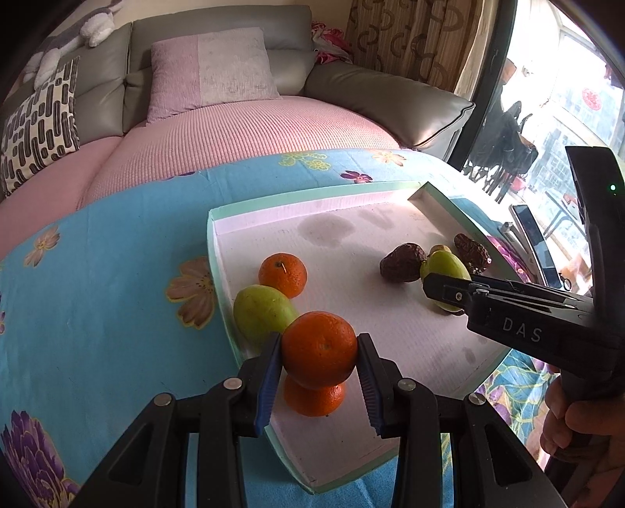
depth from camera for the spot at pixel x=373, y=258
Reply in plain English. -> In this image, the depth of the spot at pixel x=373, y=258 is roughly 22.8 centimeters.
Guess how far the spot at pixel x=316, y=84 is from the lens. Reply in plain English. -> The image puts the spot at pixel x=316, y=84 at a depth of 70.1 centimeters.
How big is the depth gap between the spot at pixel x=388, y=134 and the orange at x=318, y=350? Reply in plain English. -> With the orange at x=318, y=350 set to zero depth, the spot at pixel x=388, y=134 sits at 42.5 centimeters.
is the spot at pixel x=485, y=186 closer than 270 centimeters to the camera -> Yes
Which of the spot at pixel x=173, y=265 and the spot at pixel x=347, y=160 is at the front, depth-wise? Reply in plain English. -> Looking at the spot at pixel x=173, y=265 and the spot at pixel x=347, y=160, what sits nearer the lens is the spot at pixel x=173, y=265.
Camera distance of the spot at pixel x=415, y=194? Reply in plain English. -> The spot at pixel x=415, y=194 lies at roughly 31.1 centimeters from the camera.
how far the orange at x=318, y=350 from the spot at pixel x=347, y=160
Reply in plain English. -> The actual distance between the orange at x=318, y=350 and the spot at pixel x=347, y=160 is close to 34.5 centimeters.
